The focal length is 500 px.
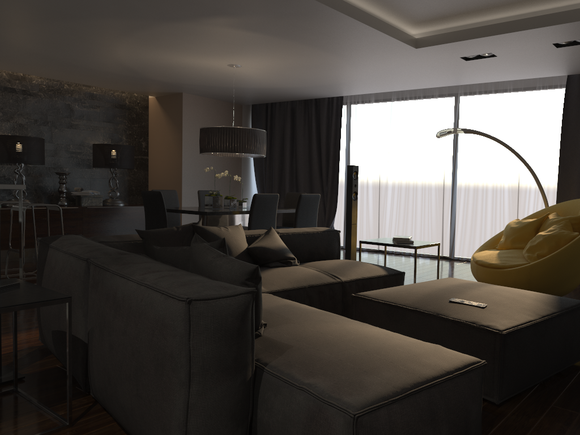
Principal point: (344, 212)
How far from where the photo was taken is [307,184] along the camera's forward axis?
28.6ft

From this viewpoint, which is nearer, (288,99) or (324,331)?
(324,331)

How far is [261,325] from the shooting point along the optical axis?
85.1 inches

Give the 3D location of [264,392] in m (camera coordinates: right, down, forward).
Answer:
(-0.29, 0.65, 1.79)

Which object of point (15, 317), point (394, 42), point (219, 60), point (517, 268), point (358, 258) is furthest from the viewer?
point (358, 258)

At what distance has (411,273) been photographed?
6.19m

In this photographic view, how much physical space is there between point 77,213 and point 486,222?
5792 mm

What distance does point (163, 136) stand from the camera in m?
8.29

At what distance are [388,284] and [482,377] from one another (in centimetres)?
193

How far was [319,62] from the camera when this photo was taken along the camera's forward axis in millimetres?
5817

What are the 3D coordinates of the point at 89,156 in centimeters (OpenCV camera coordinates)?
(-398, -88, 778)

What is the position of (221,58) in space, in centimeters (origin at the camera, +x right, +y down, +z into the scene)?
(-142, -178, 575)

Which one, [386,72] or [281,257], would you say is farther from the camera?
[386,72]

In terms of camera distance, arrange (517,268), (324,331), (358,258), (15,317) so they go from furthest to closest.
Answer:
(358,258) > (517,268) > (15,317) > (324,331)

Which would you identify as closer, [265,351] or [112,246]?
[265,351]

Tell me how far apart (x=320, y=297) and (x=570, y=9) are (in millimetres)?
3324

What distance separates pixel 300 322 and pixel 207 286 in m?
0.64

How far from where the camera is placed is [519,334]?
2478 millimetres

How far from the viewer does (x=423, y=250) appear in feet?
25.3

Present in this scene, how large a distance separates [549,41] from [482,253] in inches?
85.8

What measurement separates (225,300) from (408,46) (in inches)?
160

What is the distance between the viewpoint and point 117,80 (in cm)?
714

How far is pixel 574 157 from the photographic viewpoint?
20.6 feet
